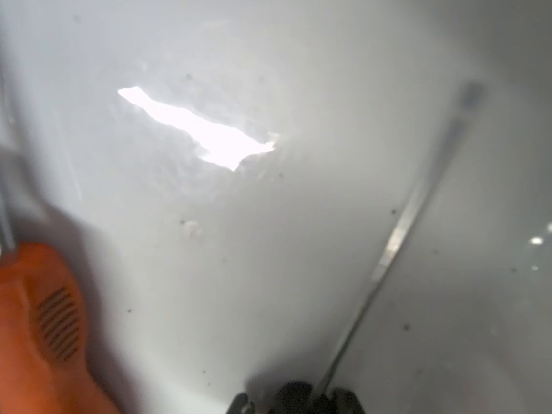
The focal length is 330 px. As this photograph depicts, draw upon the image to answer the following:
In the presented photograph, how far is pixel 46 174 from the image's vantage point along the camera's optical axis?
0.245ft

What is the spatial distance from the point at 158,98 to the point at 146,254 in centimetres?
3.5

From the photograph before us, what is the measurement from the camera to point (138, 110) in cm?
6.7

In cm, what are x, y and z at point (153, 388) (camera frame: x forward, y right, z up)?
(9.8, -3.7, -5.1)

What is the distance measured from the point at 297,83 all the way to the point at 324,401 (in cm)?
7.6

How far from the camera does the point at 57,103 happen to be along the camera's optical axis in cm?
6.9

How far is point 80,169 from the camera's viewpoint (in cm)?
7.3

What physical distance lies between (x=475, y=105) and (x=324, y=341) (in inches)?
2.51

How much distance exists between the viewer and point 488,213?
71mm

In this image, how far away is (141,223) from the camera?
7.7 centimetres

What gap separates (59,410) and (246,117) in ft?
0.27

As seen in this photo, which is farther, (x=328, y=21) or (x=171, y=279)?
(x=171, y=279)

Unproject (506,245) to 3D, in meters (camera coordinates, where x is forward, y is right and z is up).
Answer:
(0.073, 0.053, -0.008)

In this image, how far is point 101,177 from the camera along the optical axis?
74mm

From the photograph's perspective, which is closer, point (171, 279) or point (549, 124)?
point (549, 124)

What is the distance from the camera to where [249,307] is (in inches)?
3.38

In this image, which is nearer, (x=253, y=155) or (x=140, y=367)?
(x=253, y=155)

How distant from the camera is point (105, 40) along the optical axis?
6.3cm

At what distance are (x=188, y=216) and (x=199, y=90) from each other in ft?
0.08

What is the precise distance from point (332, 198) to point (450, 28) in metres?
0.04

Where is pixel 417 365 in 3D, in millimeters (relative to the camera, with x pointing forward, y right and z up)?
(92, 41, -43)
